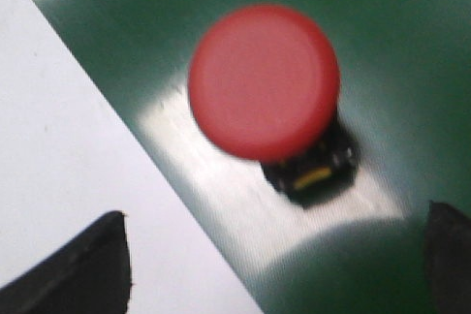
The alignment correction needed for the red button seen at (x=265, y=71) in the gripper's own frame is 0.5 cm left and 4.1 cm up.
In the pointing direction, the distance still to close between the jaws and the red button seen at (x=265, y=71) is 1.0 cm.
